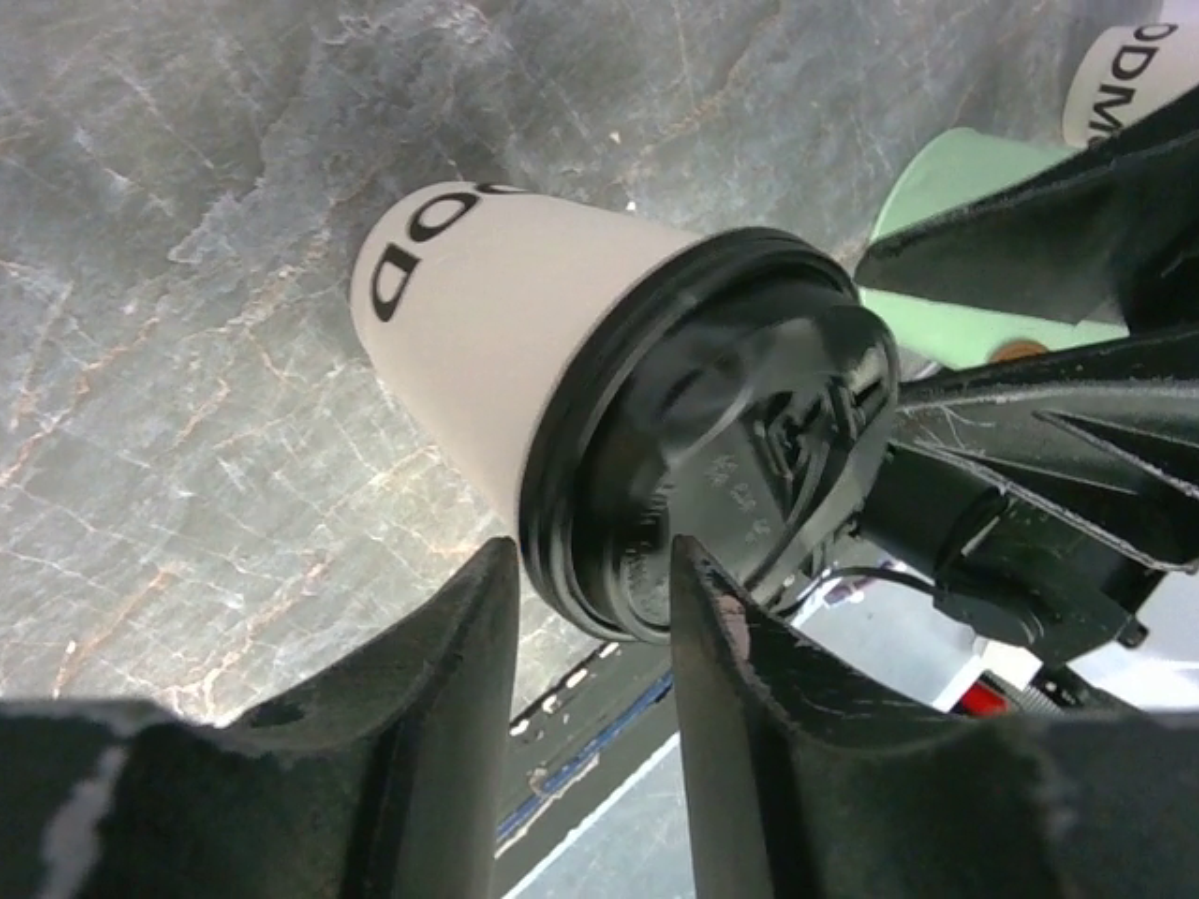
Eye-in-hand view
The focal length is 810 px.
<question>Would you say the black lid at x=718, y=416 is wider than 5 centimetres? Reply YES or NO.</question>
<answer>YES</answer>
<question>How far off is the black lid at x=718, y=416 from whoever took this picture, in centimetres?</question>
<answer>Roughly 13.4 centimetres</answer>
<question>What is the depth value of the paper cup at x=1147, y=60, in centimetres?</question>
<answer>Roughly 39.8 centimetres</answer>
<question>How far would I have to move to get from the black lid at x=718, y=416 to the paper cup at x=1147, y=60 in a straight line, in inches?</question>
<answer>Roughly 16.2 inches</answer>
